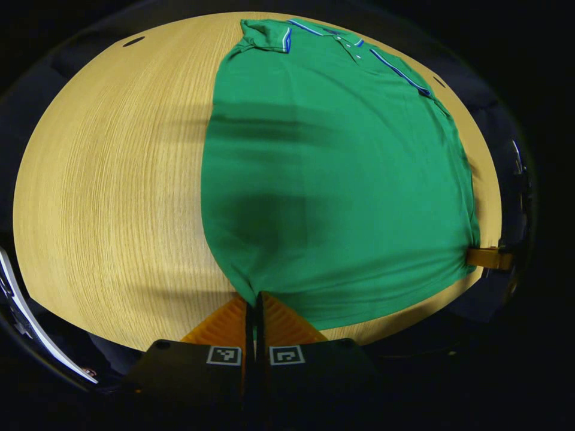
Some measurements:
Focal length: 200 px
How much distance separates the camera from the green shirt @ [330, 179]? Answer in cm. Just the number.
=> 15.2
So how far away from us is pixel [159, 225] in this picture? Answer in cm. Just the number.
=> 11.8
Calculate the distance from pixel [106, 176] to the green shirt @ [330, 179]. Answer in cm. Just the number.
=> 19.6
Pixel [115, 269] to pixel [150, 131], how far? Answer in cm. Just the number.
=> 14.0
Pixel [115, 269] — depth? Answer in cm. Just the number.
=> 10.4
